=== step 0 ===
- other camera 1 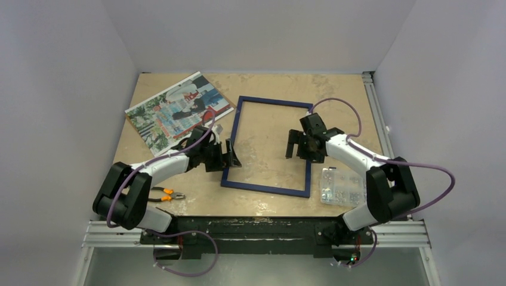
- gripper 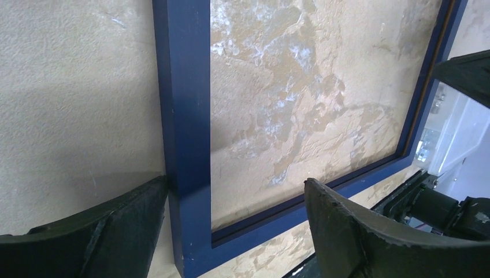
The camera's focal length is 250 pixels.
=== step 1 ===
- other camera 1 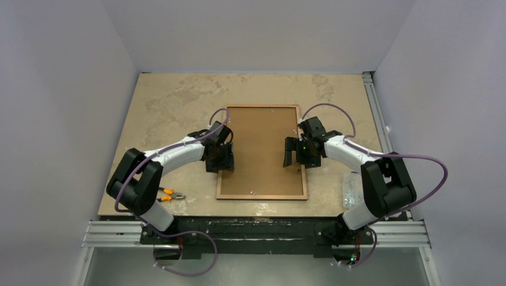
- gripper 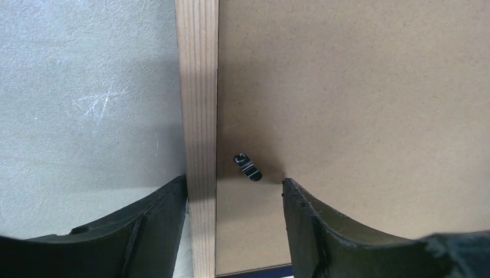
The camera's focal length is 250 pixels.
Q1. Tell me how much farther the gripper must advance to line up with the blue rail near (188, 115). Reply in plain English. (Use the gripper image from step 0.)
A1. Looks like 18 mm.

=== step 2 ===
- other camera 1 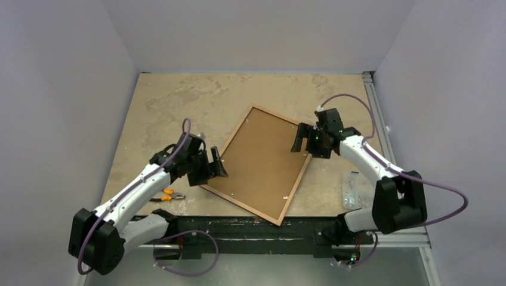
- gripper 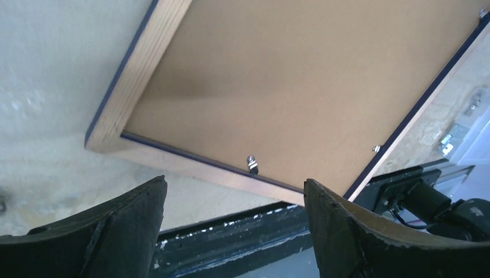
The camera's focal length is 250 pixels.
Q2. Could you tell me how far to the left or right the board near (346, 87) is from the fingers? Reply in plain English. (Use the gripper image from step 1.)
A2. Probably 61 mm right.

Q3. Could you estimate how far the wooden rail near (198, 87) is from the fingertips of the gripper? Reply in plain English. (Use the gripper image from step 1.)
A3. The wooden rail near (198, 87) is 63 mm away.

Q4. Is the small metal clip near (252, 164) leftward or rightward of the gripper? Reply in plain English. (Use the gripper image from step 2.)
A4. From what I can see, right.

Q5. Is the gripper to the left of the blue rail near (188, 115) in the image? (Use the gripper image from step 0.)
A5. No

